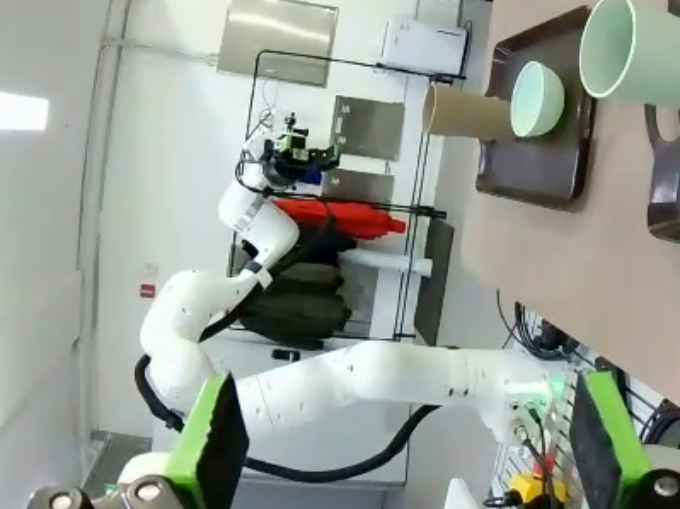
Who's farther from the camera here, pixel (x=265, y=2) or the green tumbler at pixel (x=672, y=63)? pixel (x=265, y=2)
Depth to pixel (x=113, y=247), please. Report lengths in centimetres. approximately 439.1 centimetres
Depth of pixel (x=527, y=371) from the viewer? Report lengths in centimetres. approximately 108.1 centimetres
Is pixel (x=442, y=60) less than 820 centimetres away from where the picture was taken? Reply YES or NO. YES
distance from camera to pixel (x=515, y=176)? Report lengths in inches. approximately 39.8 inches
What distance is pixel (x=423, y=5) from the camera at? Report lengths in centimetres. approximately 430.0 centimetres
